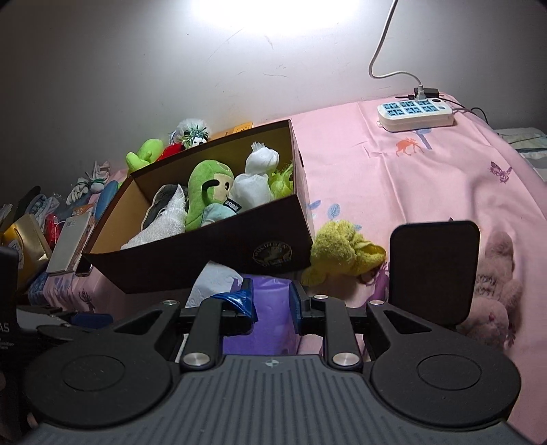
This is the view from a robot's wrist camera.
1. Which is further off, the dark phone case at column 434, row 270 or the purple tissue pack at column 267, row 328?
The purple tissue pack
2. Need depth of the surface at column 350, row 319 from the camera.
8.4 cm
3. Distance from camera to the dark brown cardboard box at column 204, row 253: does it exceed 50 cm? Write 1 for yes and 0 for no.
0
4. Estimate the real-world distance between the purple tissue pack at column 267, row 328 and the lime green plush at column 145, row 152.
63.7 cm
5. Give the depth of the surface at column 473, row 175 relative to the camera.
30.2 cm
6. If you measured from the camera, would the power strip at column 415, row 114 or the green plush doll at column 204, row 191 be closer?
The green plush doll
7. Say the depth of the small white-and-red toy at column 191, row 135.
62.7 cm
